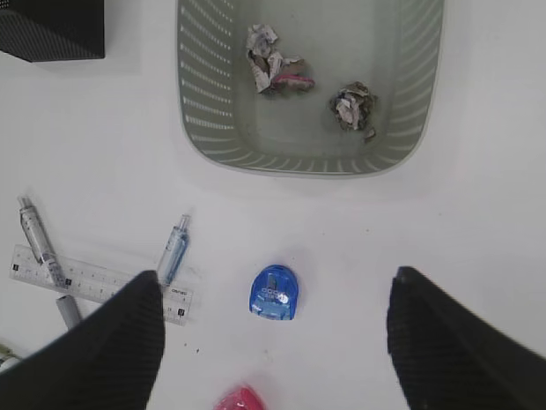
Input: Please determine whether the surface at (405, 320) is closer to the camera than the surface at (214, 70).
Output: Yes.
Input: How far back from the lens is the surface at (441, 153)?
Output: About 13.0 inches.
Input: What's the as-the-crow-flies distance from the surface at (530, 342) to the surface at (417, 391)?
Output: About 11.1 inches.
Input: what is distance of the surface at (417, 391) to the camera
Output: About 4.0 inches.
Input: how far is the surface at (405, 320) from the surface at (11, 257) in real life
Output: About 15.2 inches.
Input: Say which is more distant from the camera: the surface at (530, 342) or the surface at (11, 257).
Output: The surface at (11, 257).
